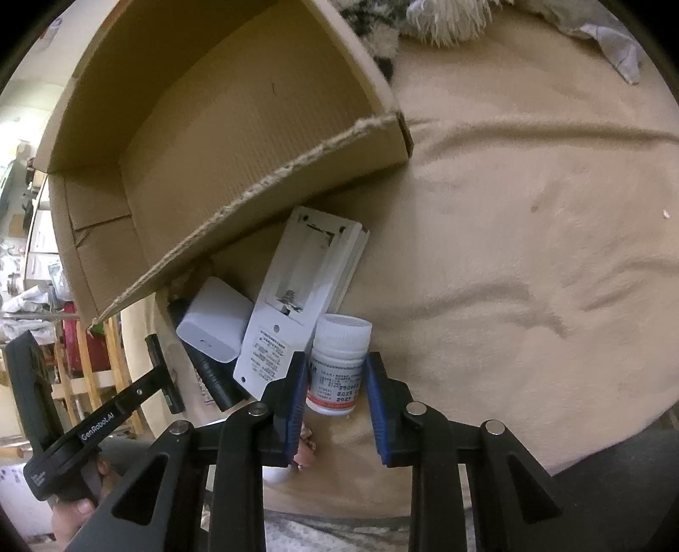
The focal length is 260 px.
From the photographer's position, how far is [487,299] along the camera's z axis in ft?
0.34

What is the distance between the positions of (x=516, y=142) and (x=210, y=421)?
0.29m

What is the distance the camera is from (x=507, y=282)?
101mm

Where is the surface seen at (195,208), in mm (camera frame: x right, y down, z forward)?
(-115, -69, 178)

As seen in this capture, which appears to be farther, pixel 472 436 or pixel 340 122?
pixel 340 122

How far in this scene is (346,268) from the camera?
0.12 metres

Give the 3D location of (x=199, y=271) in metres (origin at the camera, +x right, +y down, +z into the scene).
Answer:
(-0.110, -0.018, 0.185)

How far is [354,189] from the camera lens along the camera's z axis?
0.13m

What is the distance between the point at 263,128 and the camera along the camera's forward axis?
139 mm

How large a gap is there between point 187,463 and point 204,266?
0.16 meters

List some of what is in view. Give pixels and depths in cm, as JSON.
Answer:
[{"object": "white pill bottle", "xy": [340, 356], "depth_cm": 10.8}, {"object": "white charger block", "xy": [214, 325], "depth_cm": 13.5}, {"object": "beige blanket", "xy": [530, 254], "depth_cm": 9.6}, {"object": "cardboard box", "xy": [237, 127], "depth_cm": 14.4}, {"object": "black cylinder", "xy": [212, 378], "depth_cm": 14.7}, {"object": "white remote", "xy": [296, 306], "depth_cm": 13.1}]

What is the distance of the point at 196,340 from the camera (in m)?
0.14

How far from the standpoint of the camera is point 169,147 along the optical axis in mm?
165

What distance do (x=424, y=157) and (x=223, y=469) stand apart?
0.15m

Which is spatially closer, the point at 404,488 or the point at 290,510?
the point at 404,488

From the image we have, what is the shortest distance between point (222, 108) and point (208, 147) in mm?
31

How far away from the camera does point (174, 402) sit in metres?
0.19

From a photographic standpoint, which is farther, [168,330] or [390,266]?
[168,330]
